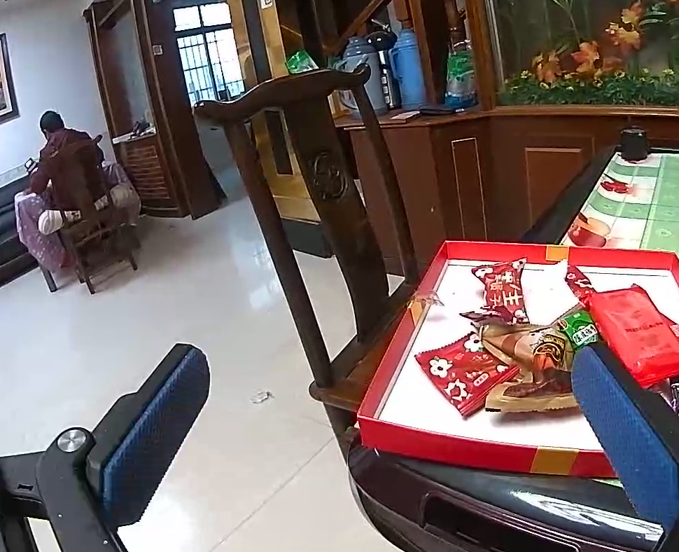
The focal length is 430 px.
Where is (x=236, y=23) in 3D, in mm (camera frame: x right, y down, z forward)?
(-624, -1400, 2103)

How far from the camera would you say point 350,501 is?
1061 mm

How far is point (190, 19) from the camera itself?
4.092 metres

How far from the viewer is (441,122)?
60.87 inches

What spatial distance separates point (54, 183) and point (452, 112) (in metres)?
2.588

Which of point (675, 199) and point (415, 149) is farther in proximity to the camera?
point (415, 149)

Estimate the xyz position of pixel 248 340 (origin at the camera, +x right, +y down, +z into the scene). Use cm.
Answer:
(-40.4, 29.1, 188.1)

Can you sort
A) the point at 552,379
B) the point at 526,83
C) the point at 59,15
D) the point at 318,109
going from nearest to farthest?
the point at 552,379
the point at 318,109
the point at 526,83
the point at 59,15

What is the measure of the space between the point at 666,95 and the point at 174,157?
3605mm

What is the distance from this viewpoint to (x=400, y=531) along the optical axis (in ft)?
0.900

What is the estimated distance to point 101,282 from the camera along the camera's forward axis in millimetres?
2866

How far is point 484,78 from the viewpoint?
4.862 ft

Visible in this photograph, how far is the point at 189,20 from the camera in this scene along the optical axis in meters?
4.083

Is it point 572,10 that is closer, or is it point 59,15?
point 572,10

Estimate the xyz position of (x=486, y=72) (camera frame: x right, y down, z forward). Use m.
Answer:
(0.563, -0.783, 1.468)

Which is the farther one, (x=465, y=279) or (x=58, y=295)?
(x=58, y=295)

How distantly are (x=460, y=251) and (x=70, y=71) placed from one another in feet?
17.049

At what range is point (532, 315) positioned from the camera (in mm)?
367

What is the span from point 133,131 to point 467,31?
3.941 metres

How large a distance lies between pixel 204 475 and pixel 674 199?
4.590 feet

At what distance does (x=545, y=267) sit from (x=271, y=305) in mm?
1799

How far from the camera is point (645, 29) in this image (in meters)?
1.015

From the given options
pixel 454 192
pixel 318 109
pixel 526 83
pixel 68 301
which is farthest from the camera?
pixel 68 301
